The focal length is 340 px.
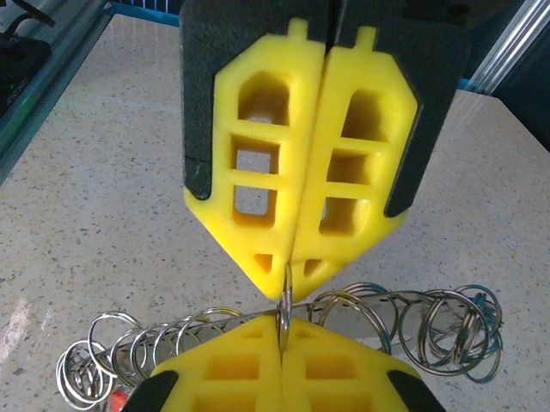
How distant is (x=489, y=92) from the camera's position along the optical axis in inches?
27.57

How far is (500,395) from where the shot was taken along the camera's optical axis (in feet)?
0.809

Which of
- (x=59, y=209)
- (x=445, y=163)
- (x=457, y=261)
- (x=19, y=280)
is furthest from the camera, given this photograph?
(x=445, y=163)

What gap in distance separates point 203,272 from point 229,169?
197 millimetres

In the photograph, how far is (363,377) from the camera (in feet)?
0.203

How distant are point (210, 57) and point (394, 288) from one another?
27.0cm

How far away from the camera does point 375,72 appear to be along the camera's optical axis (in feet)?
0.210

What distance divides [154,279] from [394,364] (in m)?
0.208

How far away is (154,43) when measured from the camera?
46.7cm

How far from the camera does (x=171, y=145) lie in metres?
0.338

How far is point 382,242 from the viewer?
1.051 ft

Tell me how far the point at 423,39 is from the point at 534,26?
764 mm

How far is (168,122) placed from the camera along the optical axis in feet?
1.181

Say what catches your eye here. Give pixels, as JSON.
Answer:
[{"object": "red-headed key", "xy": [116, 401]}, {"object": "keyring", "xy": [285, 296]}]

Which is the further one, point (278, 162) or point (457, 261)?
point (457, 261)

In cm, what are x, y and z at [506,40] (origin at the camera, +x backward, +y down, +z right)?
(-64.1, -32.6, 44.4)

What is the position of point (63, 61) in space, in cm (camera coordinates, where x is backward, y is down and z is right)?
(-38.9, -17.3, -24.9)

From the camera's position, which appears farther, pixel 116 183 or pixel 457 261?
pixel 457 261
